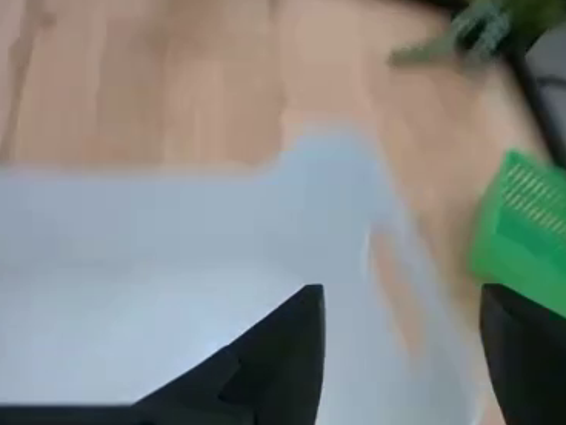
L/R offset from the fingertips to the green basket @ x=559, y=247: right 18.2 cm
remaining fingertip advance to the green basket: 33.4 cm
